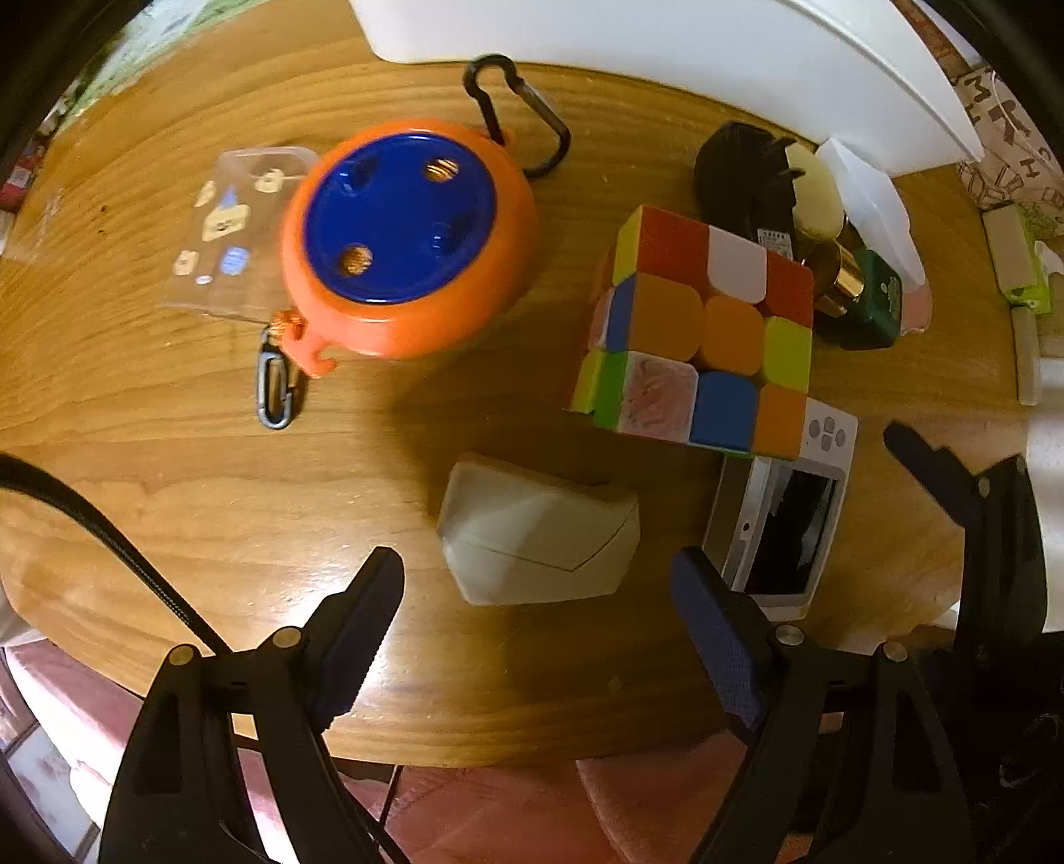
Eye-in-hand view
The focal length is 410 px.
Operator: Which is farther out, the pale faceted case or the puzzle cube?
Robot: The pale faceted case.
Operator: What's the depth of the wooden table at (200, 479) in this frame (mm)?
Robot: 127mm.
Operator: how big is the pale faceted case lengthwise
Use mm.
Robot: 63mm.
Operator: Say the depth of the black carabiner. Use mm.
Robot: 126mm.
